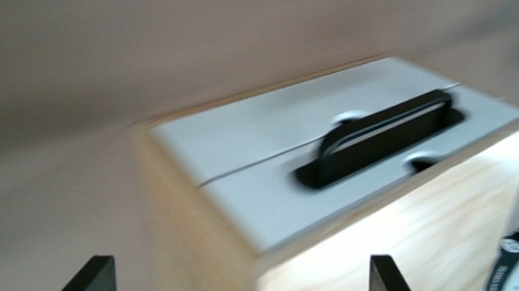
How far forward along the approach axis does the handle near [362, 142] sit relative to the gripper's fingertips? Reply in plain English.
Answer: The gripper's remaining advance to be level with the handle near [362, 142] is 174 millimeters.
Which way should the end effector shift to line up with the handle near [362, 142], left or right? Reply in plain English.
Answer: The handle near [362, 142] is positioned to the gripper's right.
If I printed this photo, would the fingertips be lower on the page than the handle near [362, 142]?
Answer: Yes.
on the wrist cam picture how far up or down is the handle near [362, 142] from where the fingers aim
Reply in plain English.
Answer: For the arm to point straight at the handle near [362, 142], its up/down shift in the gripper's own frame is 16 millimeters up.
